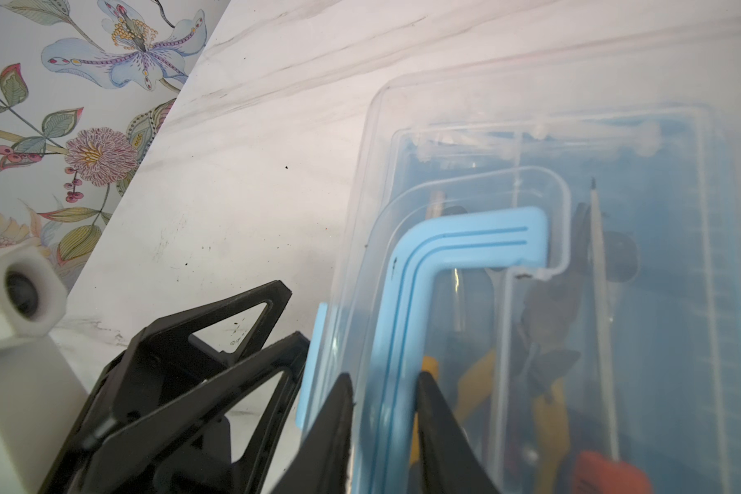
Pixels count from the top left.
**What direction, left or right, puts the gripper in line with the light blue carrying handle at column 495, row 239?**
Right.

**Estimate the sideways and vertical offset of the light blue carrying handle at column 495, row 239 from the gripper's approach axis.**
Right: 4.0 cm and up: 4.3 cm.

